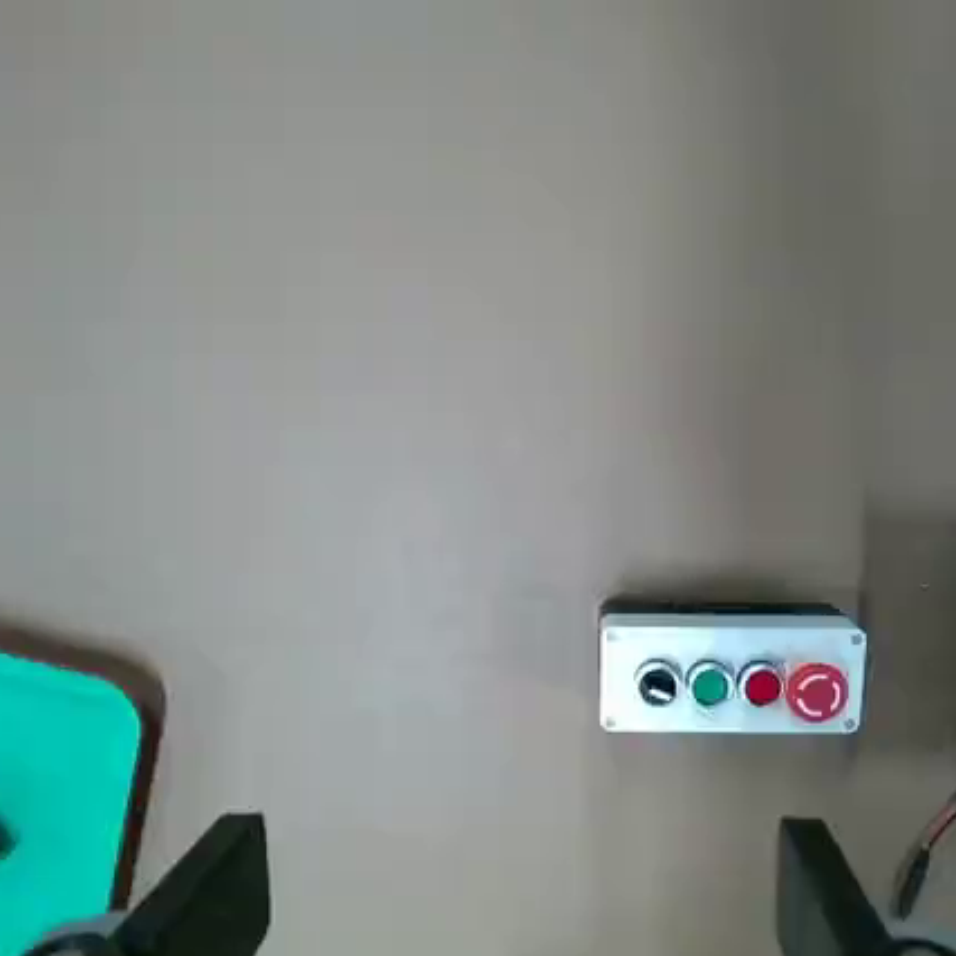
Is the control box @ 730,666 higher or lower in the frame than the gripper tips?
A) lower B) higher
B
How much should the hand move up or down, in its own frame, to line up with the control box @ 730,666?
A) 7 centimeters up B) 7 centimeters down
B
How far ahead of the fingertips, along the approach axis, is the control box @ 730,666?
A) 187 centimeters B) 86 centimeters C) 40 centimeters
C
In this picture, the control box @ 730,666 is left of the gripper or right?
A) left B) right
B
